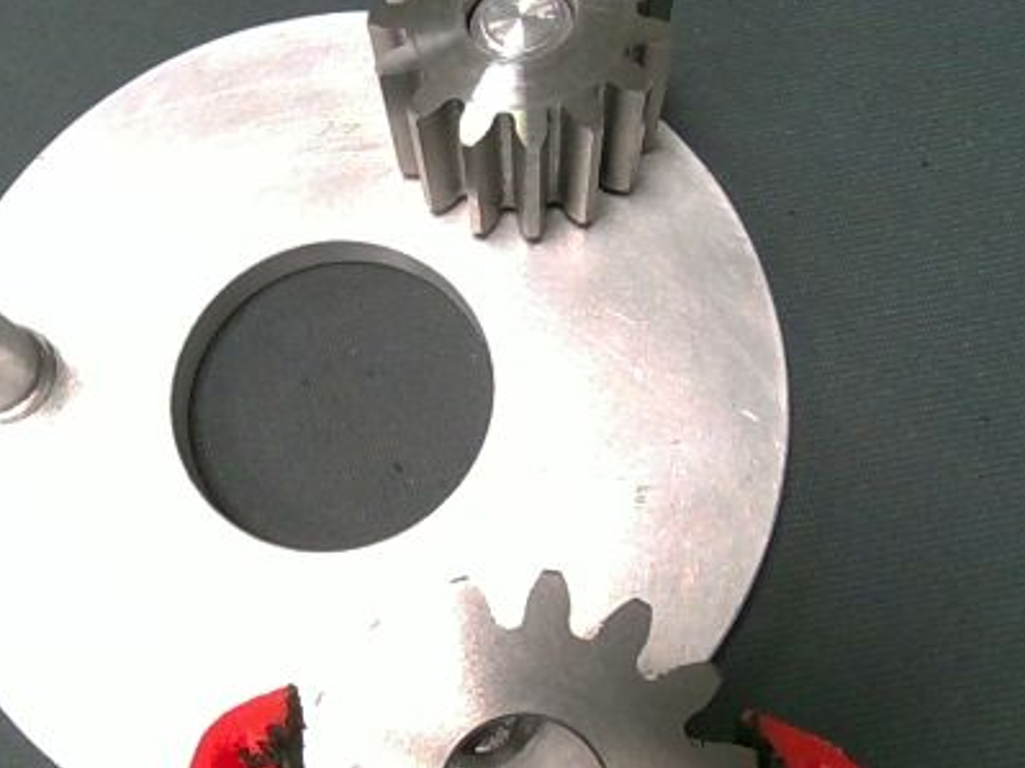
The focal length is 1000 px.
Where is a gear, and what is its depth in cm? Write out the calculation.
Location: (525, 32)
Opposite edges: (386, 97), (669, 33)
Size in the image = √((669 - 386)² + (97 - 33)²) = 290 px
True size ≈ 3.8 cm
Distance from the camera = focal length · true size / size in the image = 1000 · 3.8 / 290 = 13.1 cm
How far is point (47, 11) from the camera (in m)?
0.178
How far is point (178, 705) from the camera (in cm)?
14.3
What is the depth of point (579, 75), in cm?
12.7
